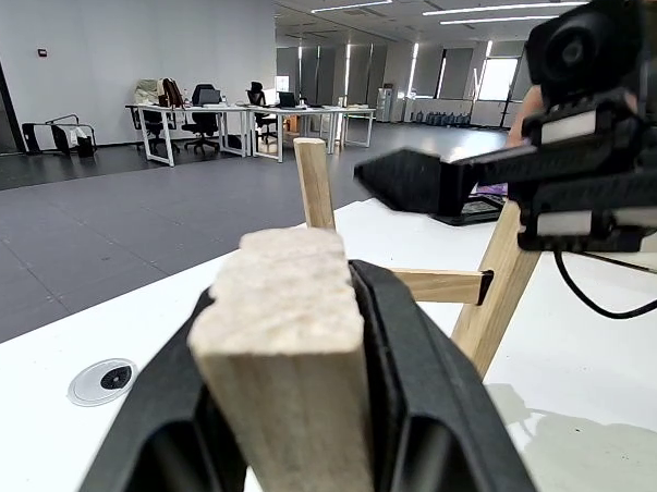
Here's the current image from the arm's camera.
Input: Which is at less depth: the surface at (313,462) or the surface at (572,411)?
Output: It's the surface at (313,462).
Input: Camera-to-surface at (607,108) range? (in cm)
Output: Estimated at 14.1 centimeters.
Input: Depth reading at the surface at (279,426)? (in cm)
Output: 5.8 centimeters from the camera.
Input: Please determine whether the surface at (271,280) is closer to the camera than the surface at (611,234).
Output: Yes.
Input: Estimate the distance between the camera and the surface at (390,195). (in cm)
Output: I'd estimate 16.5 centimeters.
